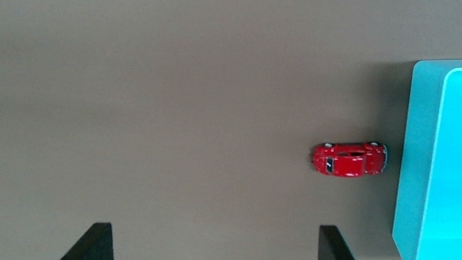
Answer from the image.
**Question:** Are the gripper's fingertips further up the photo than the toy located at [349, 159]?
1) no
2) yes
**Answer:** 1) no

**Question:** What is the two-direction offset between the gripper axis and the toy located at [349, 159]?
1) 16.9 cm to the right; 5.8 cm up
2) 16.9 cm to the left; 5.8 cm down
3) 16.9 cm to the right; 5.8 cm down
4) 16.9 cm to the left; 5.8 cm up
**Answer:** 3) 16.9 cm to the right; 5.8 cm down

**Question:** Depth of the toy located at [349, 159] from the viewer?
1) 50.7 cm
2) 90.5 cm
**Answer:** 1) 50.7 cm

